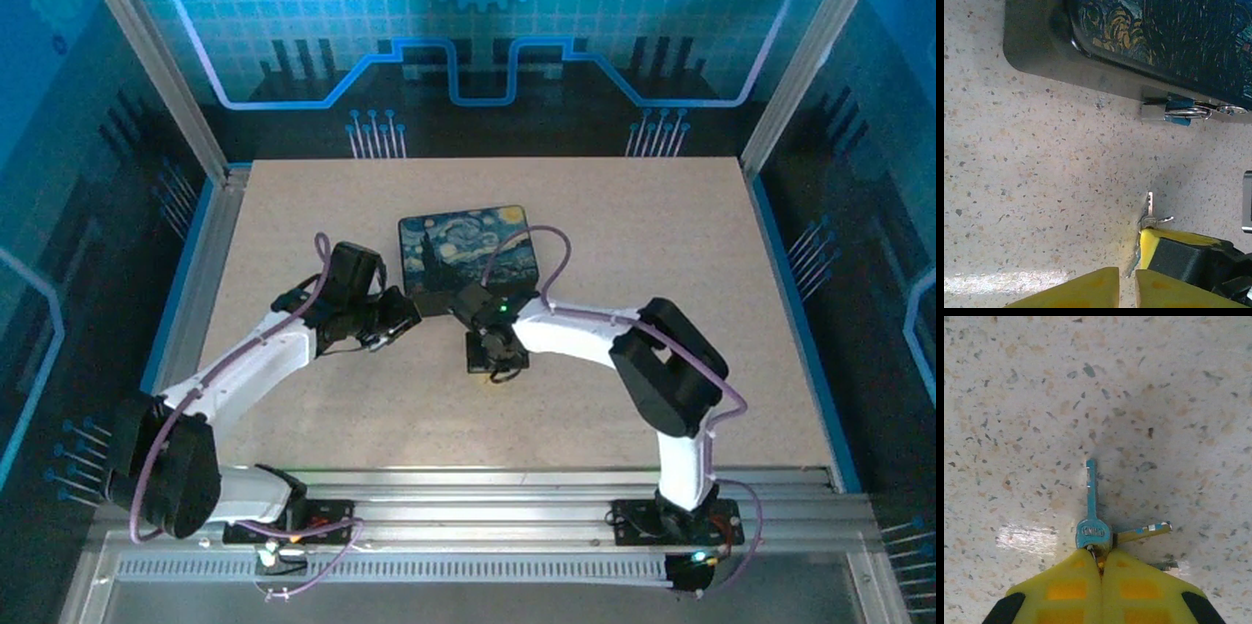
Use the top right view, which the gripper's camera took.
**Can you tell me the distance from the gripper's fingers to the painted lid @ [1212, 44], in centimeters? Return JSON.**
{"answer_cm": 12.2}

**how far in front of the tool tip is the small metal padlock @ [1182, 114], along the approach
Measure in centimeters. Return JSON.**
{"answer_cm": 13.3}

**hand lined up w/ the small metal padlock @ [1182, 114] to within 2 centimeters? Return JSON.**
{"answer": false}

